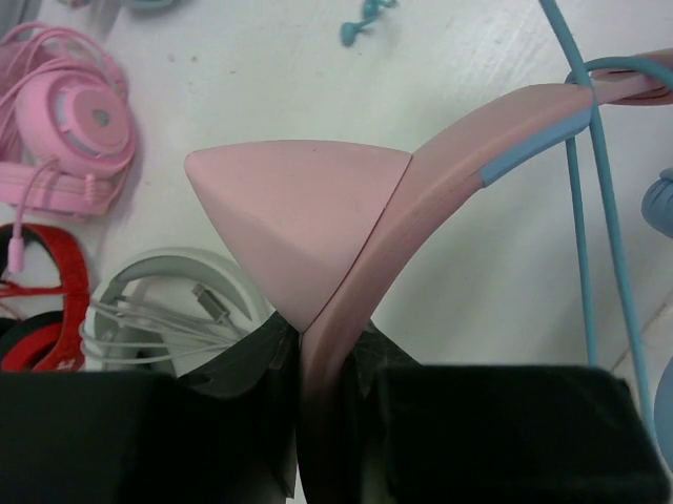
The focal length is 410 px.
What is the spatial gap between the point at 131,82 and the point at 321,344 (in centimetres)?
45.9

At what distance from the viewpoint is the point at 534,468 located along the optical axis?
29 millimetres

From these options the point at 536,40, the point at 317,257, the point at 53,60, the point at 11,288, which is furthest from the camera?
the point at 11,288

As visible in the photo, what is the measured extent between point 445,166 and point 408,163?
0.011 metres

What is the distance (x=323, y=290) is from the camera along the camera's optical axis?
0.303ft

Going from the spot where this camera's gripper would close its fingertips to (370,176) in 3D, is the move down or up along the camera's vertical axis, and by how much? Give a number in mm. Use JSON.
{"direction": "up", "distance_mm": 35}

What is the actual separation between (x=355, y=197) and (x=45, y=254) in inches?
21.09

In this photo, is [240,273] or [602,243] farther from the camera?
[240,273]

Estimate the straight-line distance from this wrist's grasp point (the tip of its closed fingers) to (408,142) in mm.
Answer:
261

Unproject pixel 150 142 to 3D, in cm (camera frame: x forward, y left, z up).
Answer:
(43.9, 20.3, 12.4)

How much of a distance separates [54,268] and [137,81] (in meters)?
0.245

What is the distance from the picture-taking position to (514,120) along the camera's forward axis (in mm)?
88

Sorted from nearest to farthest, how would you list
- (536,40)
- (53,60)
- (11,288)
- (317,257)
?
1. (317,257)
2. (536,40)
3. (53,60)
4. (11,288)

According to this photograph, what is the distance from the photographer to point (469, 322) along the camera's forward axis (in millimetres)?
375

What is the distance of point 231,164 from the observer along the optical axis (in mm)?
103

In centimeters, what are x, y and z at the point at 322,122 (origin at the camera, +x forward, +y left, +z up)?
(38.9, 1.6, 12.8)

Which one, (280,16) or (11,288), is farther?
(11,288)

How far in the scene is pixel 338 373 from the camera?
9.3 cm

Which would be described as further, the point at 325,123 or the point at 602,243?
the point at 325,123

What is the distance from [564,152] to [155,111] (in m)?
0.401

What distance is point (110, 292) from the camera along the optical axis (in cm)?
40.7

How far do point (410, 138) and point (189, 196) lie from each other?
23.6 centimetres

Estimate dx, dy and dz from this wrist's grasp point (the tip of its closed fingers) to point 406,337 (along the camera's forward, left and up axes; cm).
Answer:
(24.3, -7.0, -6.0)

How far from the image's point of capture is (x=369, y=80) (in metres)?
0.374

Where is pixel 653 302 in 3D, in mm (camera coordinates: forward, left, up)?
(334, -259, -38)

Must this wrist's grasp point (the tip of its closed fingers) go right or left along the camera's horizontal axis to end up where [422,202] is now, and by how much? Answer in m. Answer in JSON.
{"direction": "right", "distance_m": 0.023}

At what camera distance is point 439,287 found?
379 mm
